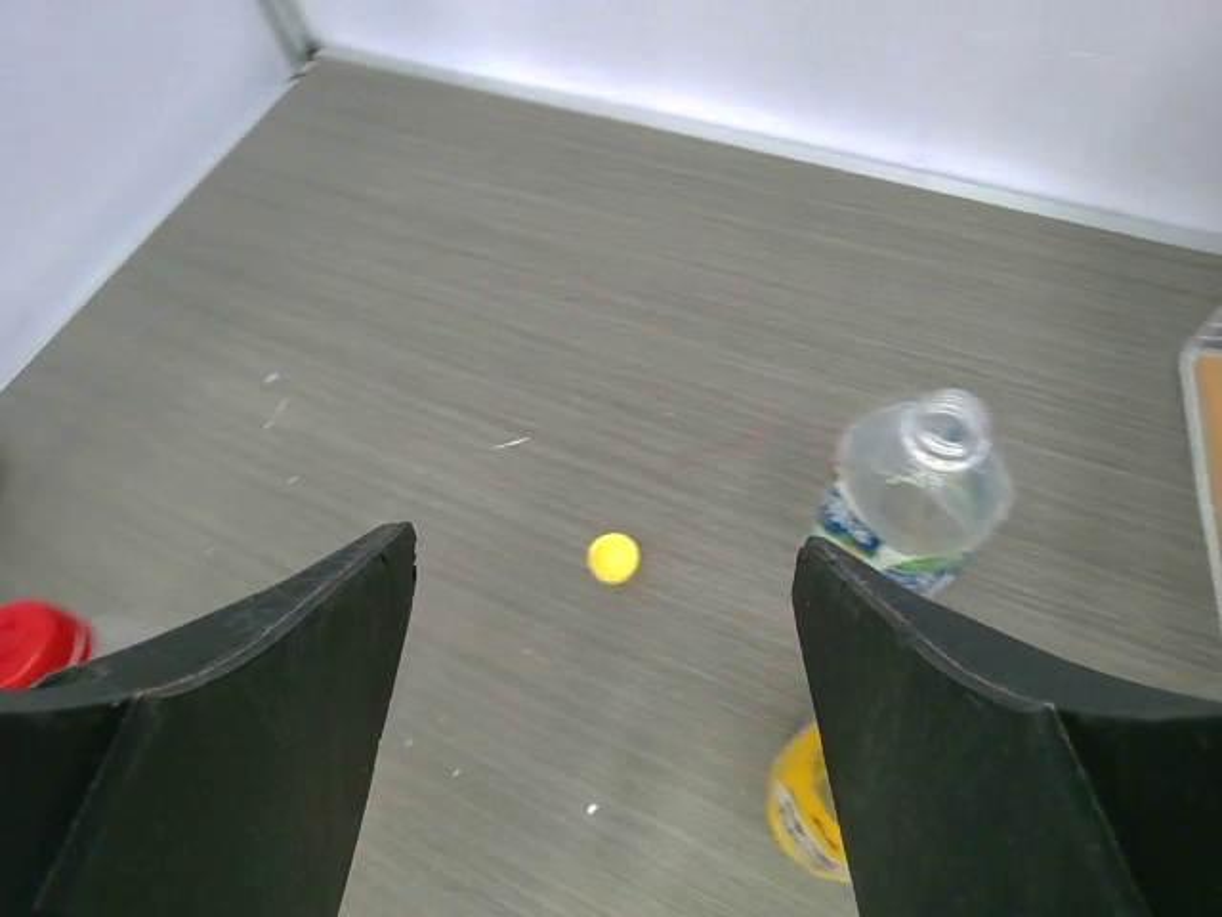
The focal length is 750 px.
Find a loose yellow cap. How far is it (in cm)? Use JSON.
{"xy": [613, 558], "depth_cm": 46.3}
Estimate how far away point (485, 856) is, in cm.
40.2
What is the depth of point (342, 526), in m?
0.508
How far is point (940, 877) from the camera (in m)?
0.082
